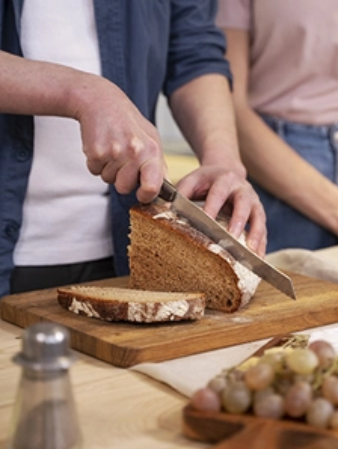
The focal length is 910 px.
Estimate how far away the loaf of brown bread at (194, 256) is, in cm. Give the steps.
Endpoints: (130, 209), (247, 303)
True span ≈ 23.4 cm
Span in the image = √((247 - 130)² + (303 - 209)²) = 150 px
Depth = focal length × true span / span in the image = 910 × 23.4 / 150 = 142.0 cm
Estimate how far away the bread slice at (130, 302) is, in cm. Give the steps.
Endpoints: (58, 301), (205, 309)
True span ≈ 20.4 cm
Span in the image = √((205 - 58)² + (309 - 301)²) = 147 px
Depth = focal length × true span / span in the image = 910 × 20.4 / 147 = 126.3 cm
